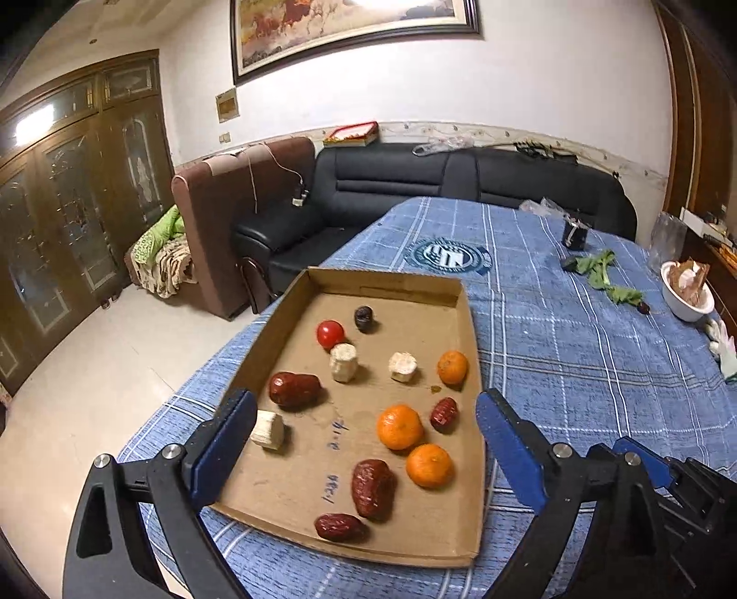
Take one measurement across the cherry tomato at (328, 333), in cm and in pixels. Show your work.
True size: about 3.0 cm
Edges: (317, 341), (342, 326)
Apparent size = sqrt((342 - 317)^2 + (341 - 326)^2) = 29 px
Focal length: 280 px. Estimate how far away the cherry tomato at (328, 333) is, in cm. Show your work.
Depth = focal length * true size / apparent size = 280 * 3.0 / 29 = 29.0 cm
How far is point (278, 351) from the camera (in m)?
0.301
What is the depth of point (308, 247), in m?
1.406
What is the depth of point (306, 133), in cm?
172.6
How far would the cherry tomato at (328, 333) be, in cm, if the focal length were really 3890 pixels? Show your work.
Depth = focal length * true size / apparent size = 3890 * 3.0 / 29 = 402.4 cm
